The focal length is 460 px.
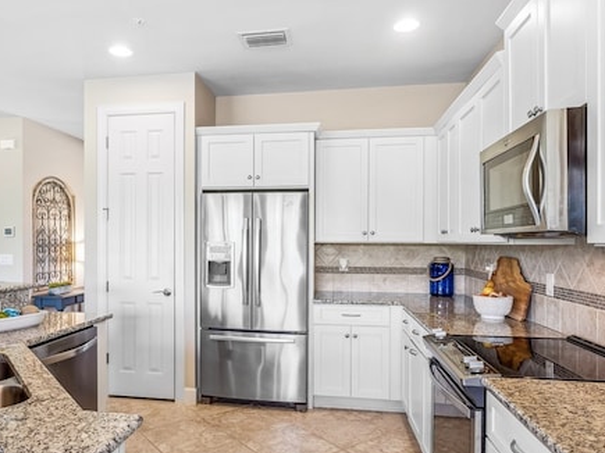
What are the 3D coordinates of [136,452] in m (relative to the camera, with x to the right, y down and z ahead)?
(-1.03, 1.40, 2.74)

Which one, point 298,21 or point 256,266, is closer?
point 298,21

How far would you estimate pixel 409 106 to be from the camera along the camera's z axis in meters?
4.27

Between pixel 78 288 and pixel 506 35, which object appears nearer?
pixel 506 35

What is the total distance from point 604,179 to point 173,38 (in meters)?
2.66

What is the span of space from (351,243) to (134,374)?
215 centimetres

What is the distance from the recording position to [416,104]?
4.27 meters

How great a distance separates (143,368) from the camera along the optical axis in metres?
3.72

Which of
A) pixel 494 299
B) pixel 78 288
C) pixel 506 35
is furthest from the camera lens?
pixel 78 288

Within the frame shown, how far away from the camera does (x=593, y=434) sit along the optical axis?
3.83ft

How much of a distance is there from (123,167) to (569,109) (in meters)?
3.22

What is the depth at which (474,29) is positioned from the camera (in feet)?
10.5

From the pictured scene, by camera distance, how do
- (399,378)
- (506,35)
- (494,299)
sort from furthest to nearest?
(399,378), (494,299), (506,35)

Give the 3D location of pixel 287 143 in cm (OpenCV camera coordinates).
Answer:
(-13, -65, 370)

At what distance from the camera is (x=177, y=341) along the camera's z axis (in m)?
3.72

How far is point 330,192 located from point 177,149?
51.6 inches

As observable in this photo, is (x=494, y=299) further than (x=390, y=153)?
No

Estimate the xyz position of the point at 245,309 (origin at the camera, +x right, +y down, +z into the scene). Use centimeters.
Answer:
(-46, 65, 361)

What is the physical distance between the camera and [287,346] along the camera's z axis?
3579mm

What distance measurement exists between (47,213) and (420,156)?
464 cm

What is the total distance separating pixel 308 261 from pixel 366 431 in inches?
49.6

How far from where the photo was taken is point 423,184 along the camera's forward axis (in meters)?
3.84

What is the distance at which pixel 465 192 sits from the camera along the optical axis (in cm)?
308
